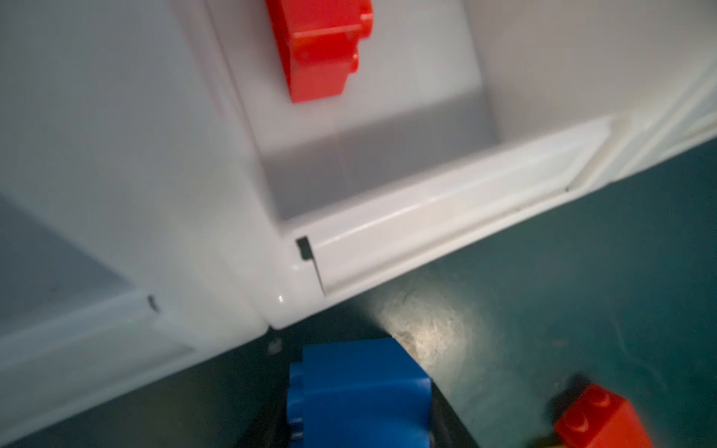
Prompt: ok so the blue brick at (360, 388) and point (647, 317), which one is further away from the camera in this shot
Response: point (647, 317)

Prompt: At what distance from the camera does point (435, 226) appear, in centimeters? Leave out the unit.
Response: 7.2

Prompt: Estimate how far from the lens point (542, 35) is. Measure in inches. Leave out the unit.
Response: 3.4

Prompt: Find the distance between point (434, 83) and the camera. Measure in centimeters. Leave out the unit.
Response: 10.4

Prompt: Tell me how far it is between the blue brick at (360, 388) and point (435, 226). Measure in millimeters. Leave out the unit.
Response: 48

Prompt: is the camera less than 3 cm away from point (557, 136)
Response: No.

